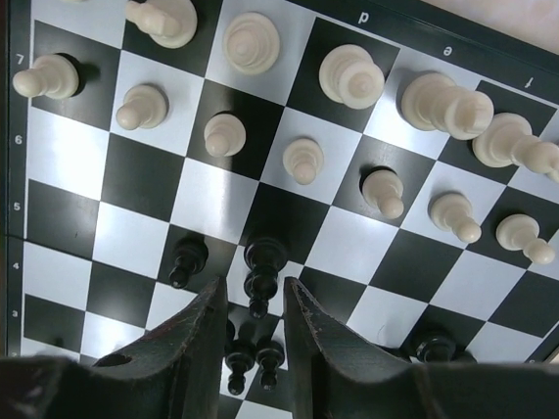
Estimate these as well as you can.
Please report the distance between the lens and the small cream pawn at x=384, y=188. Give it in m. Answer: Depth: 0.145 meters.
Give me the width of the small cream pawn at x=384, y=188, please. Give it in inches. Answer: 0.6 inches wide.
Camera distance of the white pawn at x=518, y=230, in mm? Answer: 153 millimeters from the camera.
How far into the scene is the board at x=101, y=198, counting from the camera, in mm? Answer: 165 millimeters.
